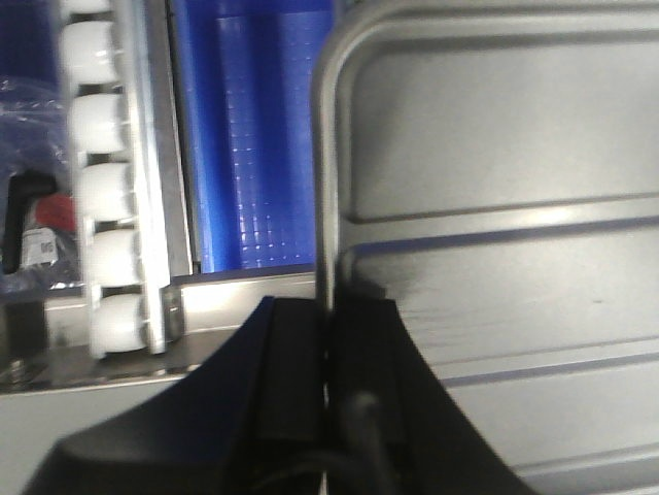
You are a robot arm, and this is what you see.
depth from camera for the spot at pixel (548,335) 14.9 centimetres
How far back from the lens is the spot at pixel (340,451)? 7.5 centimetres
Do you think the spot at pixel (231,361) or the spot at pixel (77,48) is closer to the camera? the spot at pixel (231,361)
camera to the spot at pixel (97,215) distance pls 26.8 centimetres
